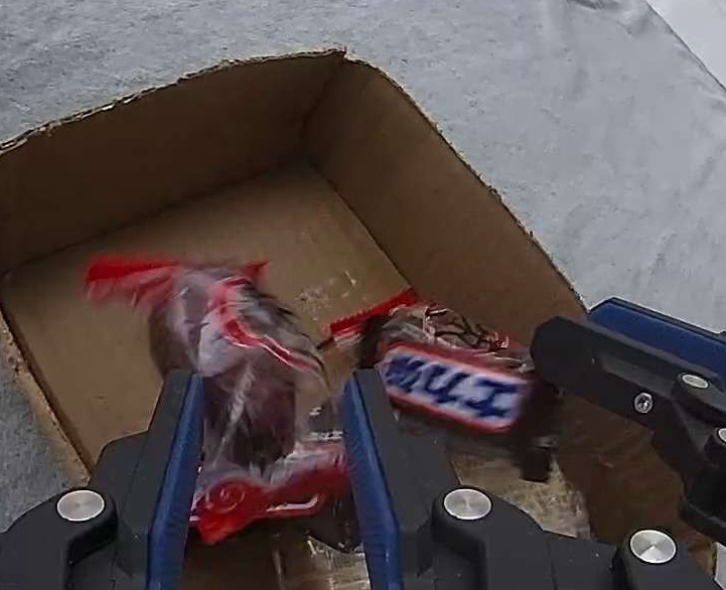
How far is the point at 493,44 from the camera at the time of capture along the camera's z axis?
42.6 cm

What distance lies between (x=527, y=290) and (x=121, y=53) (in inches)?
8.62

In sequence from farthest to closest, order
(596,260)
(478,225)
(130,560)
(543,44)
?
(543,44)
(596,260)
(478,225)
(130,560)

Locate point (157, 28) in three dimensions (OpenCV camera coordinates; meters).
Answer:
(-0.106, -0.139, 0.290)

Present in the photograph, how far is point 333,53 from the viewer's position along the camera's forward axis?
233 mm

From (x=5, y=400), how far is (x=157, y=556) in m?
0.141

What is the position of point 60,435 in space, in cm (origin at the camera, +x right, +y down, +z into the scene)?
(-6.7, 3.4, 12.6)

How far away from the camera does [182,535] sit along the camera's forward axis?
82mm

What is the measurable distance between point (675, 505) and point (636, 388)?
0.124 meters

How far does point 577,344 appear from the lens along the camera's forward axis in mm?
154

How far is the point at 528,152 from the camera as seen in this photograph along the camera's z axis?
373 millimetres

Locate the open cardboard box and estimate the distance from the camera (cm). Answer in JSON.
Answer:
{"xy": [417, 164], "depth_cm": 24.8}

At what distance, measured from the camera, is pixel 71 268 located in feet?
0.679

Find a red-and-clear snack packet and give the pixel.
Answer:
[246,365]

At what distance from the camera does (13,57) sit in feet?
0.792

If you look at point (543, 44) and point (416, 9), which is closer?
point (416, 9)

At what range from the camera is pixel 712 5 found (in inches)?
41.33

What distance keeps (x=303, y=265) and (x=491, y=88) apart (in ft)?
0.714

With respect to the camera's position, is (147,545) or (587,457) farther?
(587,457)
